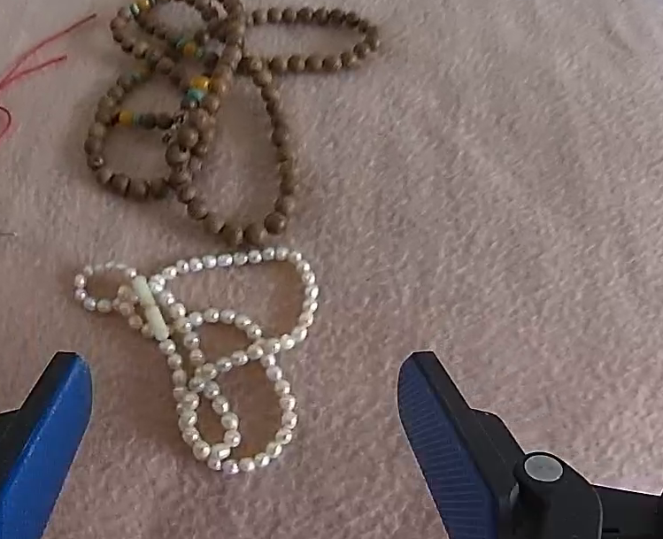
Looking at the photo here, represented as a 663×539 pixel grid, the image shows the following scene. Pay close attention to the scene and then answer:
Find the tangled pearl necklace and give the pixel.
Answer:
[219, 347]

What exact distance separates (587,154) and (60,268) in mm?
185

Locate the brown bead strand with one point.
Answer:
[203, 107]

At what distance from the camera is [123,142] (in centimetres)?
17.1

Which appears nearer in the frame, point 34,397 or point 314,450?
point 34,397

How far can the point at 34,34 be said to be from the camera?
194 mm

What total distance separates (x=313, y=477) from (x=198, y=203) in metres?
0.084

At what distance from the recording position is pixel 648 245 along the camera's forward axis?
16.9cm

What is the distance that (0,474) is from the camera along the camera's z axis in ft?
0.223

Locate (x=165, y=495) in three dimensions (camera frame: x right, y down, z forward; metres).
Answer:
(-0.041, 0.060, 0.129)

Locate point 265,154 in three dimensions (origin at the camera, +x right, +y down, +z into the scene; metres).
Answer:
(-0.021, -0.037, 0.173)

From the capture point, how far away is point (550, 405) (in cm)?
14.6

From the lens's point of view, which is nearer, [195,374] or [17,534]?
[17,534]

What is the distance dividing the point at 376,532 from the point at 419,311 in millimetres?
62

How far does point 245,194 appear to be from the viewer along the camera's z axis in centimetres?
16.6

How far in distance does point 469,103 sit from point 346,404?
4.55 inches

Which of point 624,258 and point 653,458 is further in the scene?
point 624,258

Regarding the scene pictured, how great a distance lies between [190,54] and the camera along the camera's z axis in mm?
186

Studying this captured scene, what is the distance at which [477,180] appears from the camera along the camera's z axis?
0.174 metres
